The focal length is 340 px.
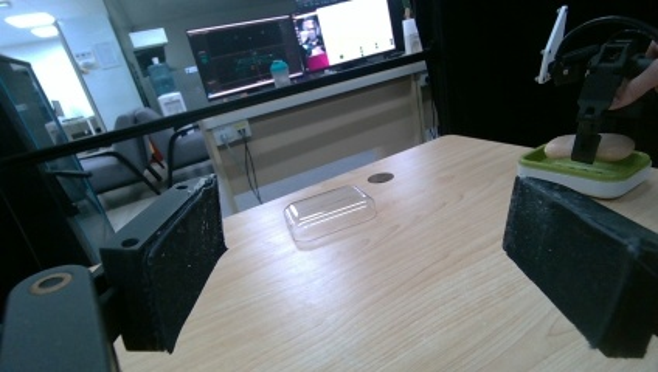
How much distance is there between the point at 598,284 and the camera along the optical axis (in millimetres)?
69

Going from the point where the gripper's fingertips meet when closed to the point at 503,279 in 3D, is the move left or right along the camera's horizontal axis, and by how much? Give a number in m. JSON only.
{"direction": "right", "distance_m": 0.160}

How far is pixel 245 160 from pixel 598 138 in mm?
1177

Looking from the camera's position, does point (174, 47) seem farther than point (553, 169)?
Yes

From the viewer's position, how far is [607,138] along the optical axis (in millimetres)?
417

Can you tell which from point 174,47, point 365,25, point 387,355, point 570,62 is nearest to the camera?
point 387,355

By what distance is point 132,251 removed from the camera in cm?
6.4

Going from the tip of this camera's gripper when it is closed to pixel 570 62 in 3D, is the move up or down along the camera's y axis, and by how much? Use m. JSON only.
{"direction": "up", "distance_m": 0.149}

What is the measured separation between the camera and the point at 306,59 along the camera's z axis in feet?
4.50

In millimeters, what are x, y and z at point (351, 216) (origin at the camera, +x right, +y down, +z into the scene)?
(36, 47, 508)

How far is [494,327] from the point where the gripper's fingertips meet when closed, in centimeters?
23.3

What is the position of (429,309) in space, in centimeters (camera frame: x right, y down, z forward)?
(9.4, 11.5, 30.9)

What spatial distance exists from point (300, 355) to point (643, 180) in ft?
1.52

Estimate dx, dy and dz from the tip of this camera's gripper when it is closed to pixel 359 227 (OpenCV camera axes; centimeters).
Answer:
(3.5, 5.3, 37.0)

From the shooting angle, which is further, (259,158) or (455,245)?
(259,158)

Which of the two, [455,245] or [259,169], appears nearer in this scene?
[455,245]

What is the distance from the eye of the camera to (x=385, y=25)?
1.40 meters

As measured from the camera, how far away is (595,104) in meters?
0.36

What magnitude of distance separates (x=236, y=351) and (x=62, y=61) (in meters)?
4.38

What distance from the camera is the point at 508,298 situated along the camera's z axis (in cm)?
29.9

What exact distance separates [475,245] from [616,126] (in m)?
0.24

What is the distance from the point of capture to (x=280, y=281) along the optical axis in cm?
40.5

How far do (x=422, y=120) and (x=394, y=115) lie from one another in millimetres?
152

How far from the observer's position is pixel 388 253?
1.339 ft

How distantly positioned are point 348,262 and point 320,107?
3.592ft

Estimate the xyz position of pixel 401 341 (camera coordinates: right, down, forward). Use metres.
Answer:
(0.062, 0.133, 0.283)

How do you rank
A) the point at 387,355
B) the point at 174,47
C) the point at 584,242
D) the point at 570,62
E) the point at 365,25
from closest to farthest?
the point at 584,242 → the point at 387,355 → the point at 570,62 → the point at 365,25 → the point at 174,47
